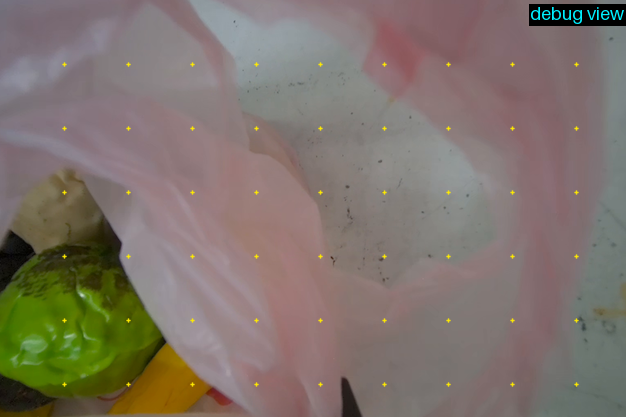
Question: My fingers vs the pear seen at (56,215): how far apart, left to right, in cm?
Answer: The lateral move that lines the hand up with the pear seen at (56,215) is 13.6 cm to the left.

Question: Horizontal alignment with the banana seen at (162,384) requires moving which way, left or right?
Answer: To bring the tool in line with the banana seen at (162,384), nudge it left.

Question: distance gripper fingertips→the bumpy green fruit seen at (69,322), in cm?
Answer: The gap from the gripper tips to the bumpy green fruit seen at (69,322) is around 11.3 cm.

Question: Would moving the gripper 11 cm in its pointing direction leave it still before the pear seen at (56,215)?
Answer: no

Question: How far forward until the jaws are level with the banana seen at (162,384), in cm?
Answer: Along where the gripper points, the separation between its tips and the banana seen at (162,384) is 2.7 cm.

